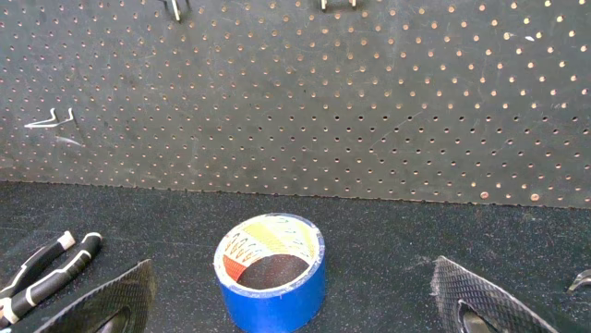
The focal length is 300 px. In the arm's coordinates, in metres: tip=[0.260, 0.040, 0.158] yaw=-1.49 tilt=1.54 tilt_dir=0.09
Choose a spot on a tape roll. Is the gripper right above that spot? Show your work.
Tape roll: at (272, 296)
Where the gripper would land: below the image
Error right in the image: about -0.024 m
Error up in the image: about 0.066 m
Image right, in the arm's axes = (cos(yaw), sin(yaw)) = (cos(-1.49), sin(-1.49)) = (0.081, -0.997)
Image up, in the arm's axes = (-sin(yaw), cos(yaw)) = (0.997, 0.081)
Move = error right * image right + error up * image up = -0.024 * (0.081, -0.997) + 0.066 * (0.997, 0.081) = (0.064, 0.029) m
Goal = tip + move = (0.260, 0.040) + (0.064, 0.029) = (0.324, 0.069) m
Length of the move = sqrt(0.064^2 + 0.029^2) = 0.070 m
Lined up (within 0.02 m)? 0.070 >= 0.02, so no
